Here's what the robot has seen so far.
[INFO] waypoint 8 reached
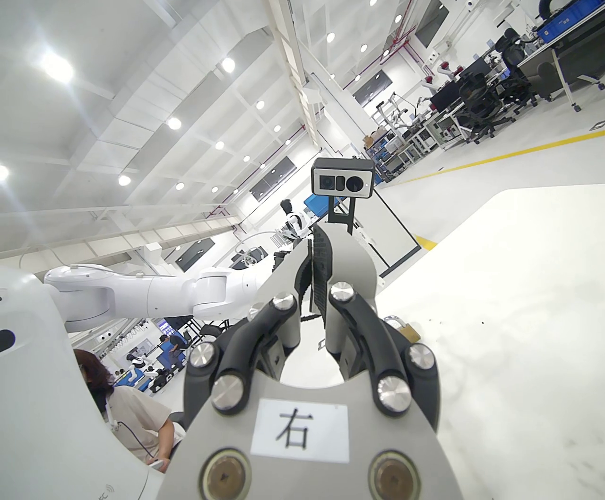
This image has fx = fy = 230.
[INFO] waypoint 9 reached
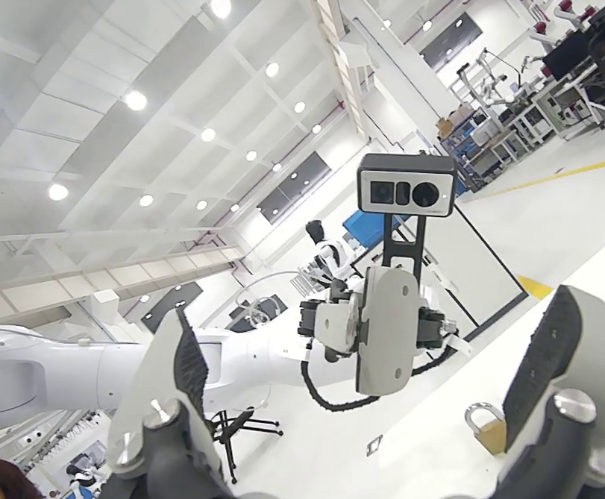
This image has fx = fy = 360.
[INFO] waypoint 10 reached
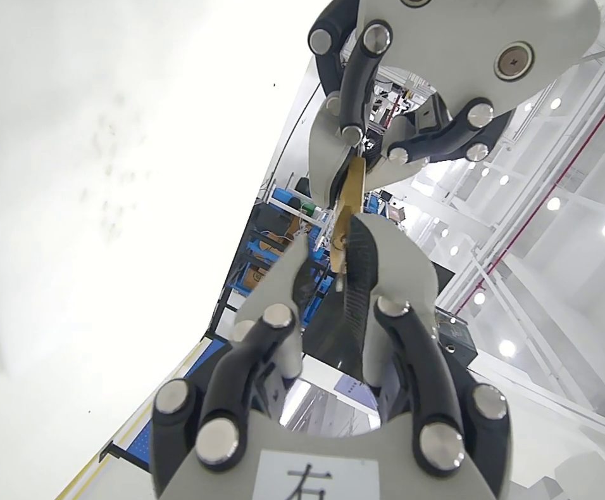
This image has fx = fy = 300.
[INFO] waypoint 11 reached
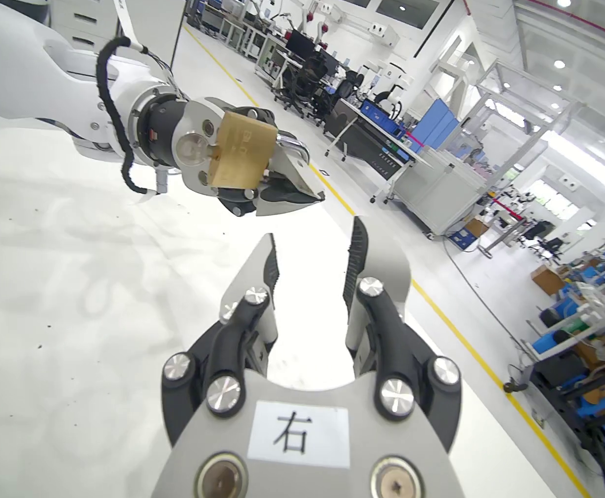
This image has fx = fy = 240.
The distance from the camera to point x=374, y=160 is 3.49m.
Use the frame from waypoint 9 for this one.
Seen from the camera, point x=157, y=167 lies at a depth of 5.20m.
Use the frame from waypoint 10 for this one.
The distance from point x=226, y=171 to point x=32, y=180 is 0.23m.
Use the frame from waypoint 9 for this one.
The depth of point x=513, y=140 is 5.91m.
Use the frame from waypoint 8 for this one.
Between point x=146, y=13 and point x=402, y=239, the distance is 3.62m.
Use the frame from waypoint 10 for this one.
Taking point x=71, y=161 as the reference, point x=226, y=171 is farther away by 0.20m.
